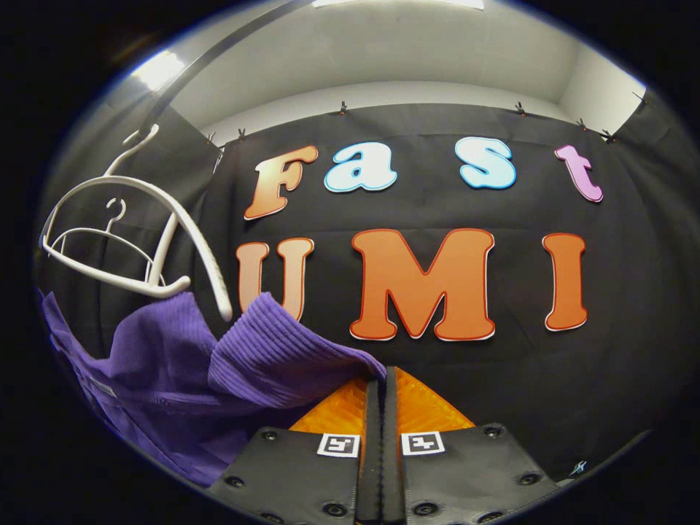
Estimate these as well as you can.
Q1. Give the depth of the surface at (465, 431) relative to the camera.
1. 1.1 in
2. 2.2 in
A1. 2

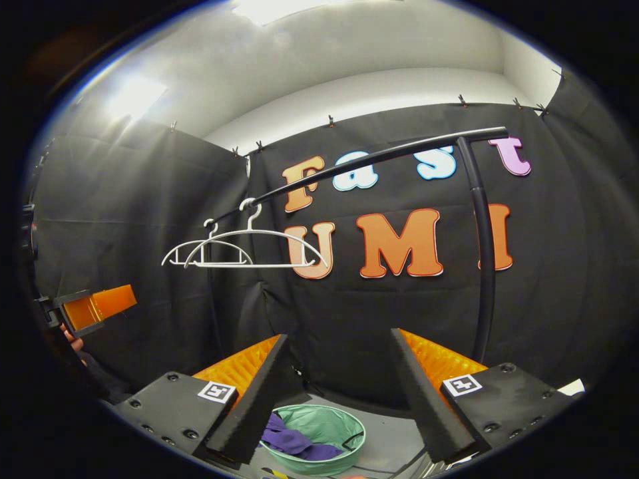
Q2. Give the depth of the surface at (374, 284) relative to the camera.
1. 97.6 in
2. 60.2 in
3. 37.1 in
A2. 3

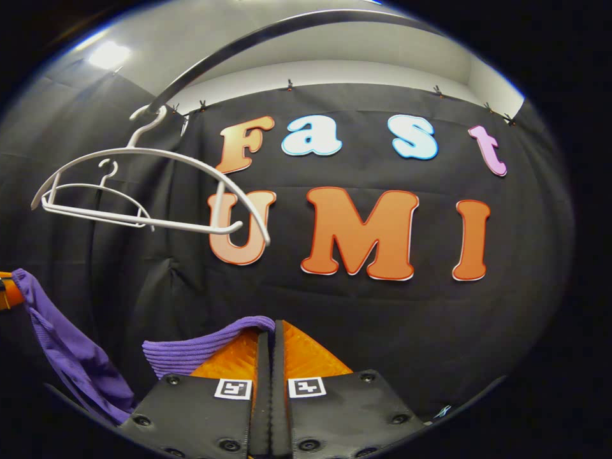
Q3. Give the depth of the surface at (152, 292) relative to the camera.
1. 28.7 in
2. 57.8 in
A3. 1

